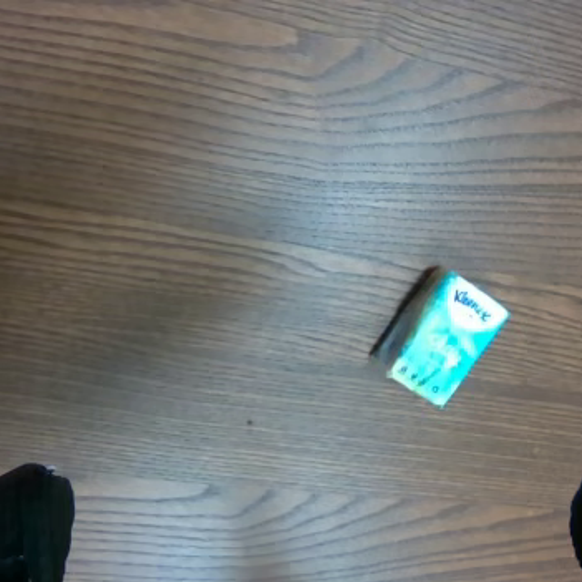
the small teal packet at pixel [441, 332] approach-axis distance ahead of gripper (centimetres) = 21.2
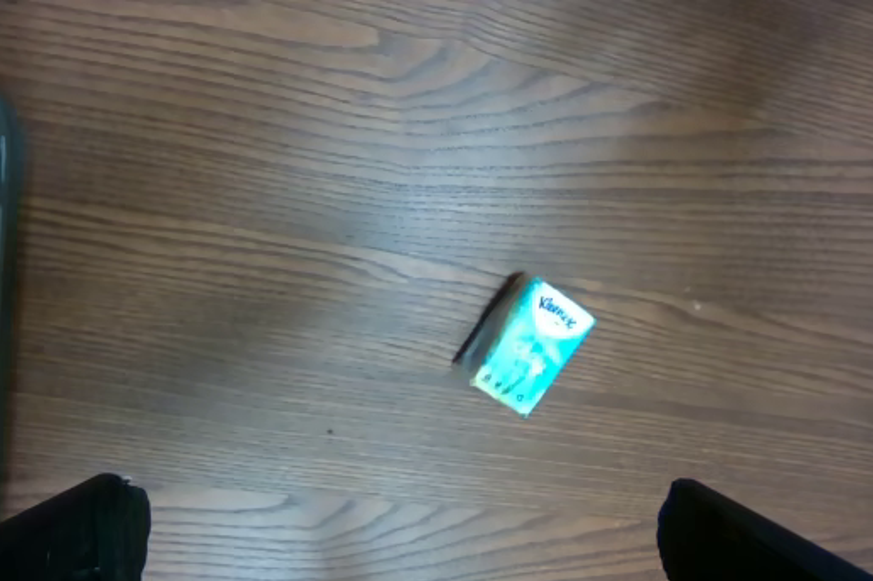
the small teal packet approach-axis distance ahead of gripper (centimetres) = 21.2
